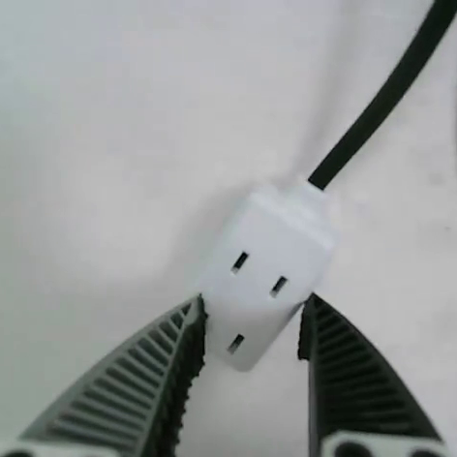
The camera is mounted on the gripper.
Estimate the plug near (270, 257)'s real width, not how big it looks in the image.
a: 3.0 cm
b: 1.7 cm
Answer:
a
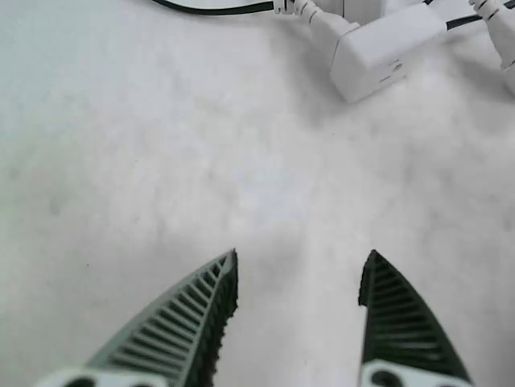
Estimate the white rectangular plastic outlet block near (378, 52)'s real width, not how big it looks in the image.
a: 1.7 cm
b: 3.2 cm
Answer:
b
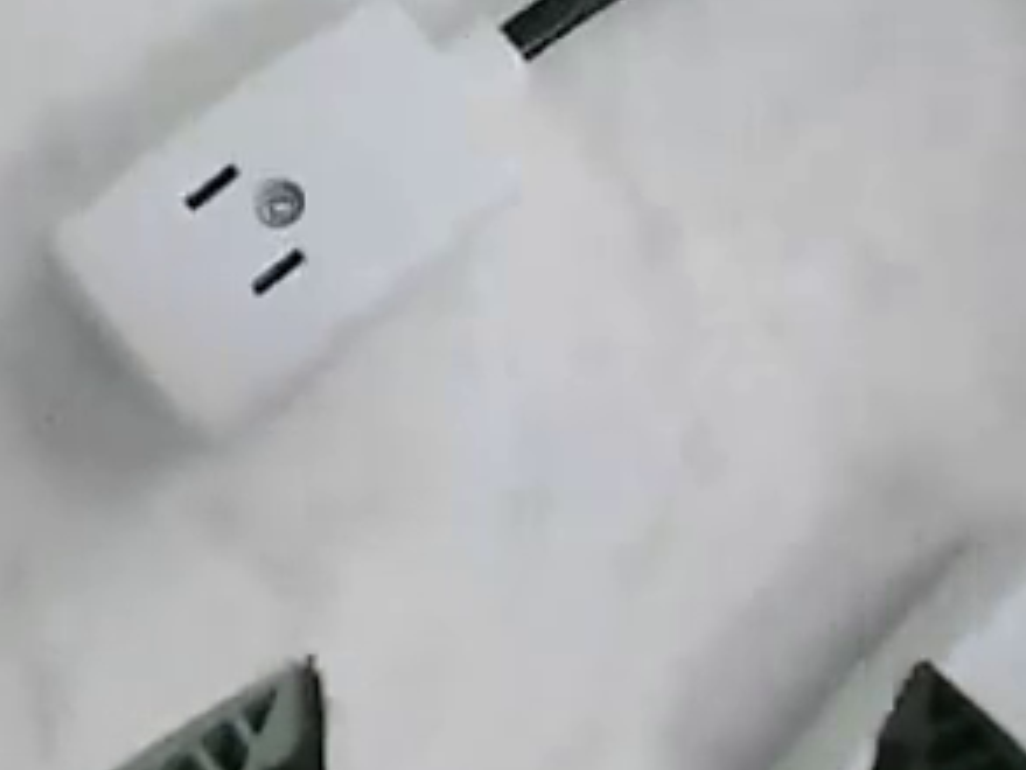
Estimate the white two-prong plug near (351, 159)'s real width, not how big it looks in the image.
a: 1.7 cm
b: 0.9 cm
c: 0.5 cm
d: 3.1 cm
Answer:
d
